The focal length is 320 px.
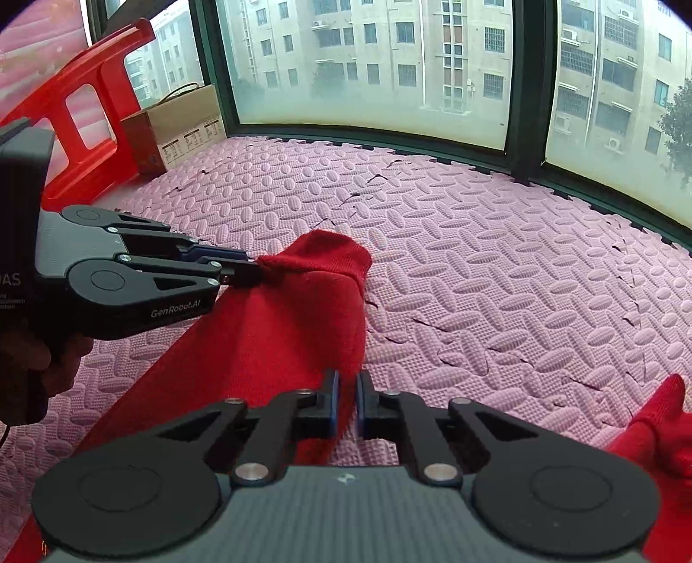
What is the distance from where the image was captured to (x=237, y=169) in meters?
0.436

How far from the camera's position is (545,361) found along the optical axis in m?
0.174

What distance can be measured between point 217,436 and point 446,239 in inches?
9.90

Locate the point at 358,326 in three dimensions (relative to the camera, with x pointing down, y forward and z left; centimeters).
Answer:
(1.5, 18.2, -0.7)

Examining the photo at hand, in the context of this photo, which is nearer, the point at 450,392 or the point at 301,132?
the point at 450,392

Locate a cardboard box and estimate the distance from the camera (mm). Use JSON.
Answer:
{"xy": [181, 124], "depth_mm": 501}

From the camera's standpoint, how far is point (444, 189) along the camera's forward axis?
0.338 m

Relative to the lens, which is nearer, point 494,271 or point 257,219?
point 494,271

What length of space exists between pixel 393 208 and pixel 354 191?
0.198 ft

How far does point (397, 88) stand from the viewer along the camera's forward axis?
0.416m

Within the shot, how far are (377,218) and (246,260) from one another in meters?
0.139

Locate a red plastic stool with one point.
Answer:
[86, 117]

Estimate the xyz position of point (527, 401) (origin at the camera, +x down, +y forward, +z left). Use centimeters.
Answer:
(5.9, 15.9, -10.6)

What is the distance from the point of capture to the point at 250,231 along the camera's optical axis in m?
0.310

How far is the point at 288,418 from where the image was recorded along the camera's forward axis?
7.9 cm

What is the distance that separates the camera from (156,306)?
12.9 cm

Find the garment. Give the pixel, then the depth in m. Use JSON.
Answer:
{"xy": [295, 328], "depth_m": 0.177}

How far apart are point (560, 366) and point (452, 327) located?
0.079m

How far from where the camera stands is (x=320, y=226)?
304 mm

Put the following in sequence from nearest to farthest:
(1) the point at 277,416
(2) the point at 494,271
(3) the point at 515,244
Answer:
(1) the point at 277,416, (2) the point at 494,271, (3) the point at 515,244
